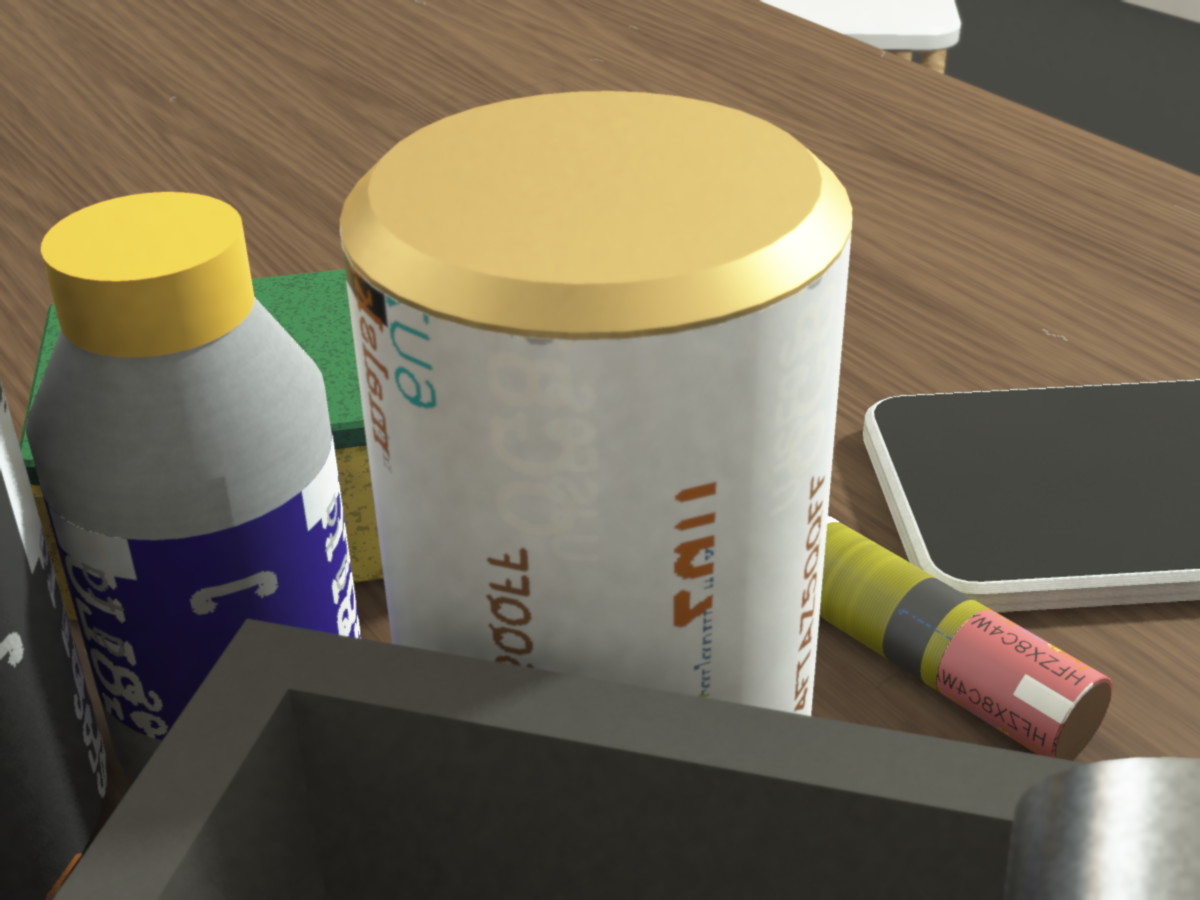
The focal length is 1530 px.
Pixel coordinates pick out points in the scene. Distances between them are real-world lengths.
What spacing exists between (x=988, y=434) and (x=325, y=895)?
0.198 meters

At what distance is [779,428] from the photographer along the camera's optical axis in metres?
0.190

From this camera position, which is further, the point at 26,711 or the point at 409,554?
the point at 26,711

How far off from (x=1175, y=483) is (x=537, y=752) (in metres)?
0.201

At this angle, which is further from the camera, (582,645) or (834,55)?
(834,55)

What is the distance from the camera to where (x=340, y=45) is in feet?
1.932

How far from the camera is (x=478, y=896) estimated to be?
7.89 inches

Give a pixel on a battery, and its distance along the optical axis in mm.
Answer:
[961, 647], 278 mm

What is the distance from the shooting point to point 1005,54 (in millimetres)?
3013

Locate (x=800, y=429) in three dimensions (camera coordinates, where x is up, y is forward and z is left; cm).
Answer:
(0.3, 19.4, -2.5)

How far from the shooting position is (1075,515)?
1.059 ft

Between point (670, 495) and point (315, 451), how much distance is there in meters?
0.084

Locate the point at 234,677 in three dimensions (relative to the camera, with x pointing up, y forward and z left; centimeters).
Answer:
(-2.8, 18.9, 4.5)

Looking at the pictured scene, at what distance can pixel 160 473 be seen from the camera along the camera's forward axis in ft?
0.761

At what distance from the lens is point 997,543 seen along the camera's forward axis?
31.5 cm

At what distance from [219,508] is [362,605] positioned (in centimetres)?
8.2

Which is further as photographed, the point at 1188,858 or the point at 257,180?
the point at 257,180

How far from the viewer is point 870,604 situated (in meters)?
0.291
